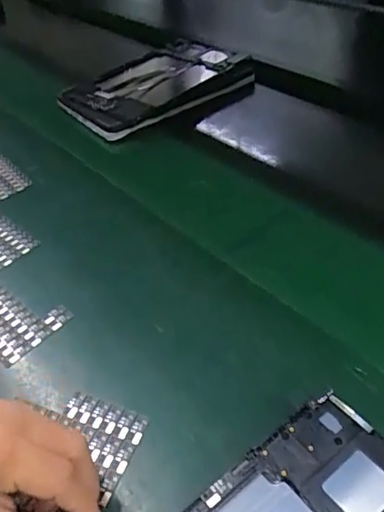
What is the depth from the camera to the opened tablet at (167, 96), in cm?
76.4
